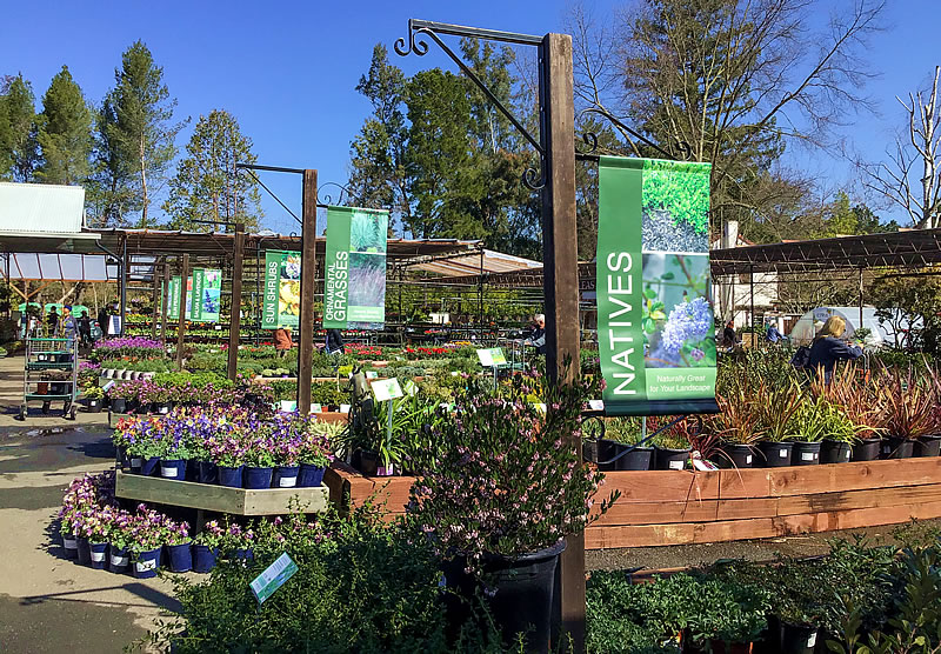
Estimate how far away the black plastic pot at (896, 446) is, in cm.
627.7
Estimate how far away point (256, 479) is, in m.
4.902
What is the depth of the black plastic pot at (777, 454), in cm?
570.3
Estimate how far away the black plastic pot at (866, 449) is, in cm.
610.5
